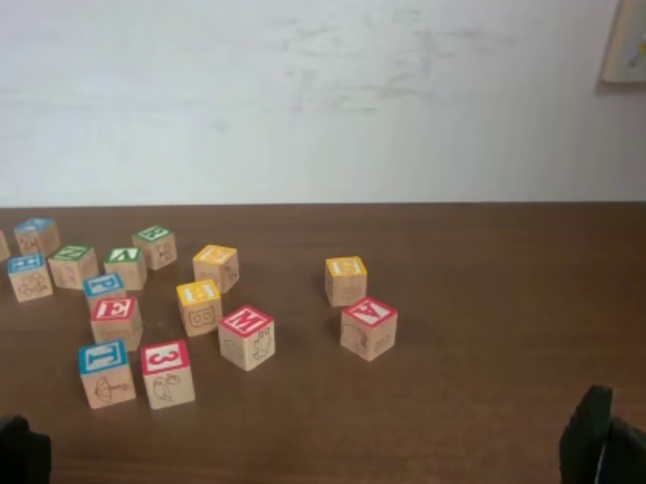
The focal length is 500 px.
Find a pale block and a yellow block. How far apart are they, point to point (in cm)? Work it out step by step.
Pale block: at (367, 317), depth ≈ 36.5 cm
Yellow block: at (195, 293), depth ≈ 39.9 cm
Difference in the image plane ≈ 13.1 cm
Depth difference = 39.9 − 36.5 = 3.4 cm
Straight-line distance = √(difference in the image plane² + depth difference²) = √(13.1² + 3.4²) = 13.5 cm
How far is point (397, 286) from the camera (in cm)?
45.7
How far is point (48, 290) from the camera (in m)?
0.458
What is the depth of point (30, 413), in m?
0.334
